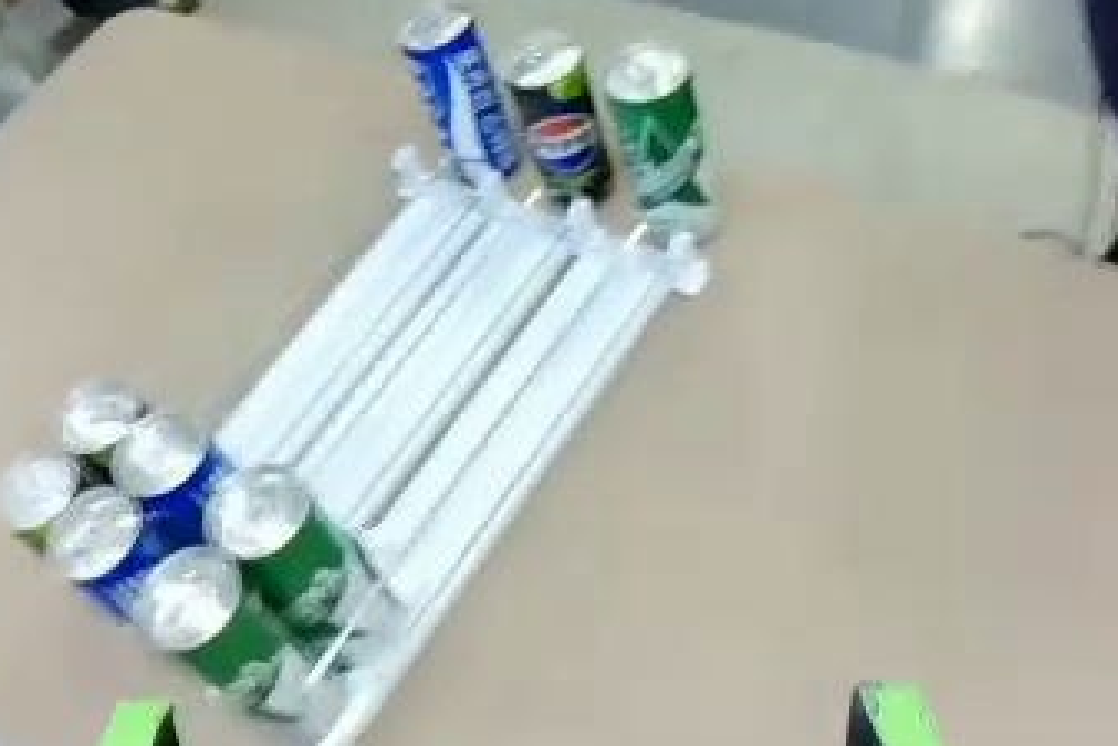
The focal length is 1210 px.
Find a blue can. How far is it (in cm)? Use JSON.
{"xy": [167, 465], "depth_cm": 57.7}
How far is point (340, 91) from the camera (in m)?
0.956
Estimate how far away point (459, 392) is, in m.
0.733
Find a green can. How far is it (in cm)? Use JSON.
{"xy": [648, 84], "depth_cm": 67.1}
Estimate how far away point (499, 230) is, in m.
0.808
